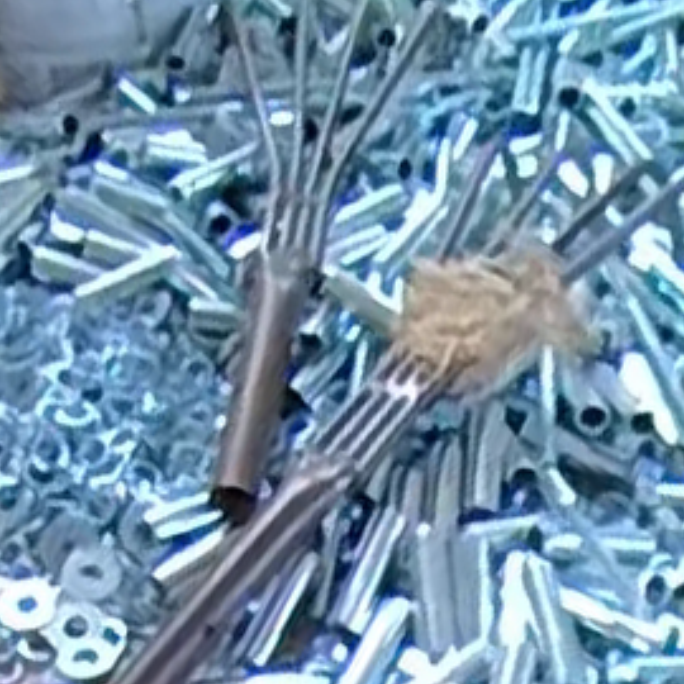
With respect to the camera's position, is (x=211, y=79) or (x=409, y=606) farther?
(x=211, y=79)

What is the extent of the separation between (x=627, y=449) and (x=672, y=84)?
226mm

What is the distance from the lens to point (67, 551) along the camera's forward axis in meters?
0.53

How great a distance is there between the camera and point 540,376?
1.871ft

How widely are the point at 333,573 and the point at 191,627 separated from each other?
2.22 inches

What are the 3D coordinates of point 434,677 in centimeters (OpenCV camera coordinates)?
(2.7, 9.9, 47.7)

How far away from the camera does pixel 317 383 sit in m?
0.56

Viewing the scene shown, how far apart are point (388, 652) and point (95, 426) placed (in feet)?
0.45

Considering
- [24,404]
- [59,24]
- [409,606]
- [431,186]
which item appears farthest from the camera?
[59,24]

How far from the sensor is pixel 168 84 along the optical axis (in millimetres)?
709

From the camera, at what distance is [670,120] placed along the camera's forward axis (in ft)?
2.28

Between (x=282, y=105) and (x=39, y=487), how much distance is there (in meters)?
0.21

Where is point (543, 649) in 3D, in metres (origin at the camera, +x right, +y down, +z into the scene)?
(0.059, 0.091, 0.480)

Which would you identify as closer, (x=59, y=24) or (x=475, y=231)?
(x=475, y=231)

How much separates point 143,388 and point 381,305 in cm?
8.9

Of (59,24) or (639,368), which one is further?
(59,24)

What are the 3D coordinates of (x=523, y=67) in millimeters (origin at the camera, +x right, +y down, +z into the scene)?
(78, -120, 718)

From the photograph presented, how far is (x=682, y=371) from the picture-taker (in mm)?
583

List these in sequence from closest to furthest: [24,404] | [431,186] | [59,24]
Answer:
1. [24,404]
2. [431,186]
3. [59,24]

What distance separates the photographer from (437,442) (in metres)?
0.55

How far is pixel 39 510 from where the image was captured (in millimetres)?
538

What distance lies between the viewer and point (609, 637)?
49.2cm

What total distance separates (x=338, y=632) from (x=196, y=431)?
104 mm
